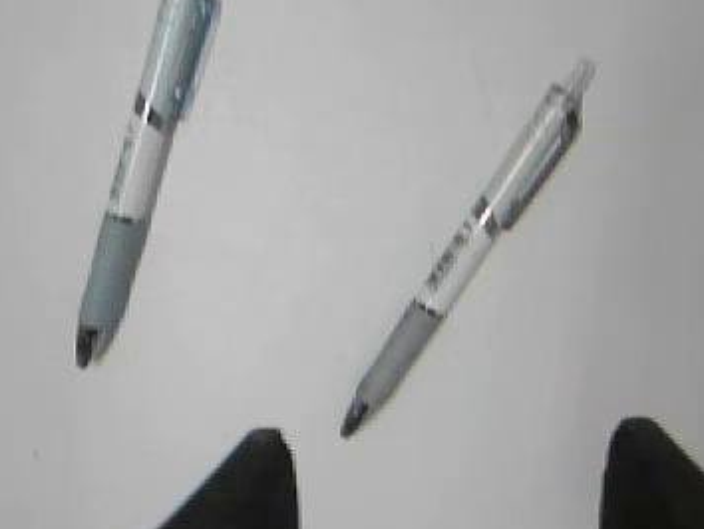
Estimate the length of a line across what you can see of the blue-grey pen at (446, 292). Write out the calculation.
Actual span ≈ 14.1 cm
Endpoints: (361, 424), (593, 65)
Apparent span = √((593 − 361)² + (424 − 65)²) = 427 px
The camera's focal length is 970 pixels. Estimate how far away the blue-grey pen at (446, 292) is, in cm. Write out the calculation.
Depth = focal length × actual span ÷ apparent span = 970 × 14.1 ÷ 427 = 32.0 cm
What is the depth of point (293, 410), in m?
0.335
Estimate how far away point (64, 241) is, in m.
0.324
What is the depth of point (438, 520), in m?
0.343
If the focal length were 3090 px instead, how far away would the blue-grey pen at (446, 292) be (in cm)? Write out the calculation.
Depth = focal length × actual span ÷ apparent span = 3090 × 14.1 ÷ 427 = 102.0 cm
